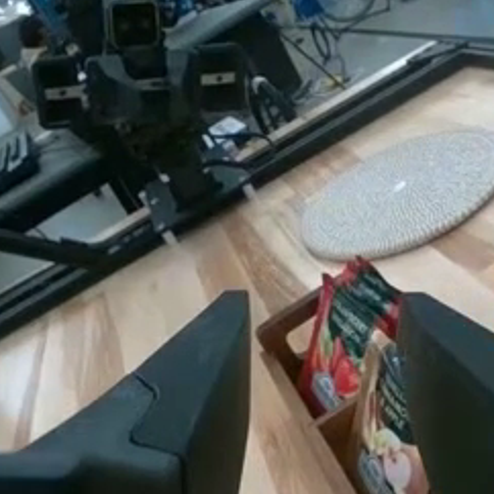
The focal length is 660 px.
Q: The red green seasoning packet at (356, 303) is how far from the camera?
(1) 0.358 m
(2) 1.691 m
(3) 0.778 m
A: 1
